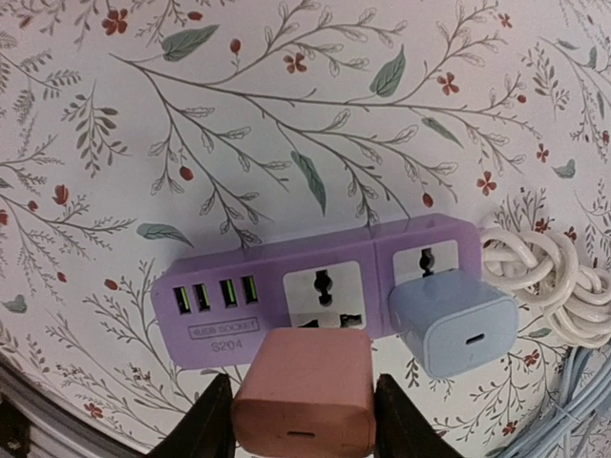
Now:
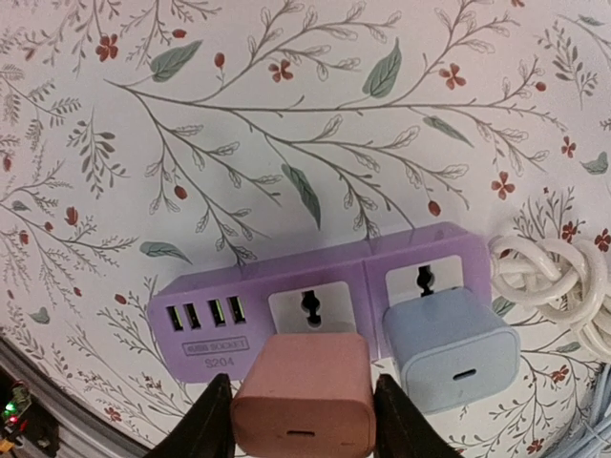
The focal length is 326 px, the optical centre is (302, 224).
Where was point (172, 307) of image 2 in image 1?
[179, 288]
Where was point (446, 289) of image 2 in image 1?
[444, 270]
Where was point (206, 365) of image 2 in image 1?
[212, 349]
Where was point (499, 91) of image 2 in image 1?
[487, 100]
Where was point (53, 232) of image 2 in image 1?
[38, 212]
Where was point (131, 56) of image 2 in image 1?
[141, 33]
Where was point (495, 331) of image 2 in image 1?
[500, 299]
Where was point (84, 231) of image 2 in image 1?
[74, 211]
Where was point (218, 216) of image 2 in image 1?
[224, 198]
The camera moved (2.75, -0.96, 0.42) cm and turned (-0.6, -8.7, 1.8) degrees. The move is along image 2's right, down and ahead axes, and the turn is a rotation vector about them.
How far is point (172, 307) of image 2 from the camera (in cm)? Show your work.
Match in image 1: (179, 288)
Lens distortion: too large to triangulate
Estimated depth ≈ 13.9 cm
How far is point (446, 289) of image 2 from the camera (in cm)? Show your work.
Match in image 1: (444, 270)
Lens distortion: too large to triangulate
Estimated depth ≈ 12.7 cm
